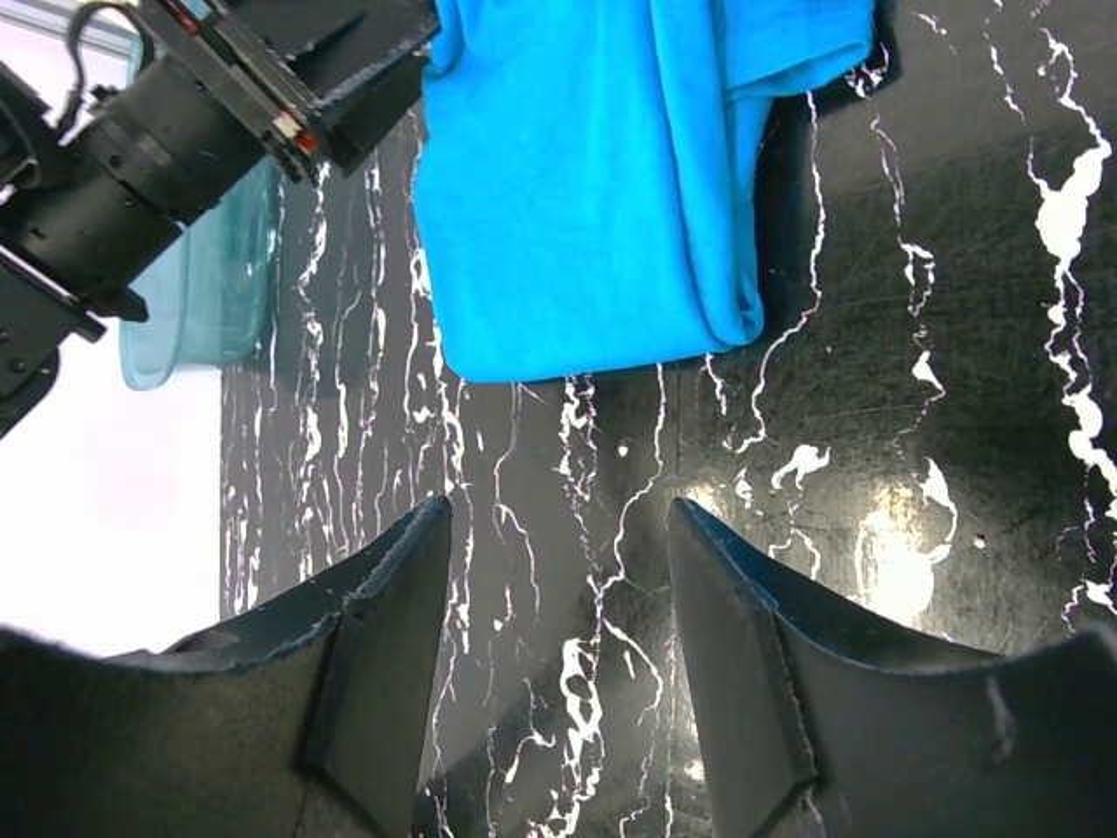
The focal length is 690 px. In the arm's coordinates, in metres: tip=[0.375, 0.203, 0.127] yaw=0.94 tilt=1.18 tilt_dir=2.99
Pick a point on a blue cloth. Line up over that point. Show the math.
Blue cloth: pixel (583, 184)
Spot straight below the gripper: (817, 504)
Gap right in the picture ≈ -0.062 m
Gap up in the picture ≈ 0.117 m
Picture right, in the arm's axes = (cos(yaw), sin(yaw)) = (cos(0.94), sin(0.94)) = (0.590, 0.808)
Picture up, in the arm's axes = (-sin(yaw), cos(yaw)) = (-0.808, 0.590)
Move = gap right * picture right + gap up * picture up = -0.062 * (0.590, 0.808) + 0.117 * (-0.808, 0.590) = (-0.131, 0.019) m
New position = tip + move = (0.375, 0.203) + (-0.131, 0.019) = (0.244, 0.222) m
Distance to move = sqrt((-0.131)^2 + 0.019^2) = 0.132 m
Lined up before moving (within 0.02 m)? 0.132 >= 0.02, so no
